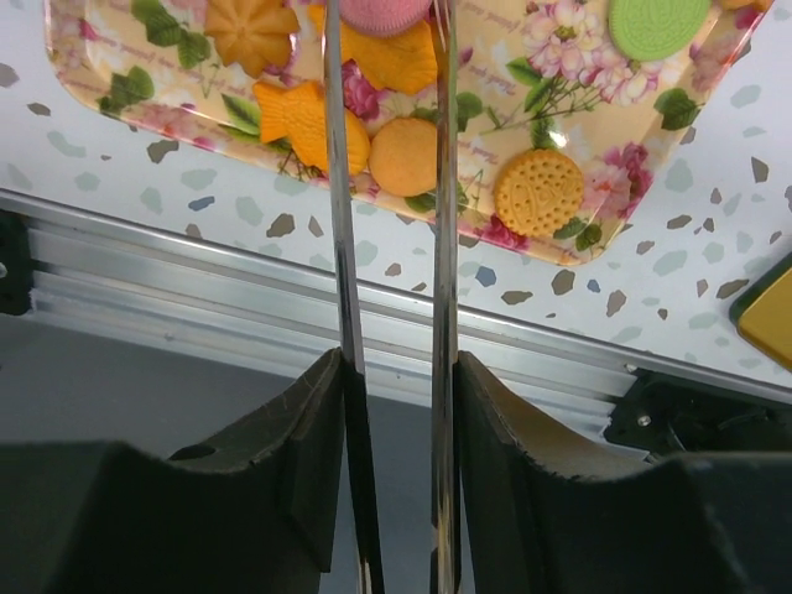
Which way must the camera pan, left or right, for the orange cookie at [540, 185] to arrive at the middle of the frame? right
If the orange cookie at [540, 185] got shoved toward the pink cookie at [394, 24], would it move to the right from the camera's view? no
